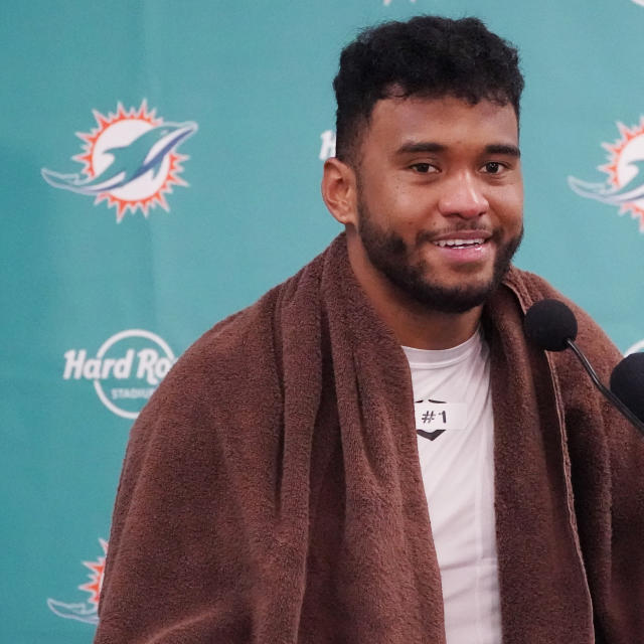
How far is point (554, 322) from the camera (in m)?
4.077
